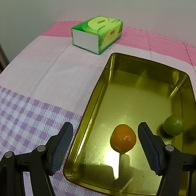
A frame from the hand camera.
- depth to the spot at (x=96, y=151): 17.5 cm
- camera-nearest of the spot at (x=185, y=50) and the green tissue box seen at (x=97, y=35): The green tissue box seen at (x=97, y=35)
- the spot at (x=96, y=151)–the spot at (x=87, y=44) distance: 26.0 cm
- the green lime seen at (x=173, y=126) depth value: 16.3 cm
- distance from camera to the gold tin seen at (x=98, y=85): 19.4 cm
